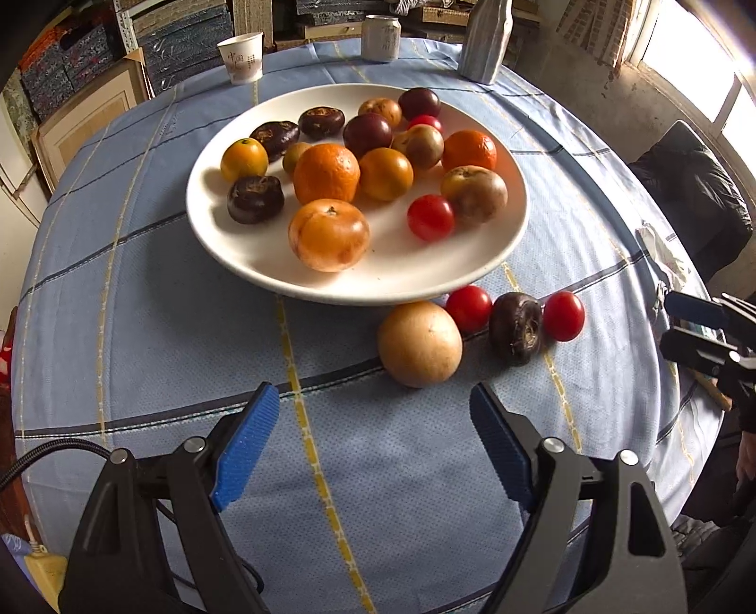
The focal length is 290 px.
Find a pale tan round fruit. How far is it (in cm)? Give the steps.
Location: (420, 344)
Edges: (379, 356), (459, 332)
Span in the image = √((459 - 379)² + (356 - 332)²) = 84 px
Physical span ≈ 4.2 cm
Depth = focal length × physical span / span in the image = 290 × 4.2 / 84 = 14.5 cm
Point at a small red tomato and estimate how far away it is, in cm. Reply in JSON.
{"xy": [468, 310], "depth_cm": 15.5}
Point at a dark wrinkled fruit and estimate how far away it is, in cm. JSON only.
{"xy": [514, 328], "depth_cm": 14.1}
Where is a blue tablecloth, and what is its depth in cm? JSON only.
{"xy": [141, 330], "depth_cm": 15.6}
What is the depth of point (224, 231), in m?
0.167
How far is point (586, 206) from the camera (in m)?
0.235
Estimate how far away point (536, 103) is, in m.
0.336
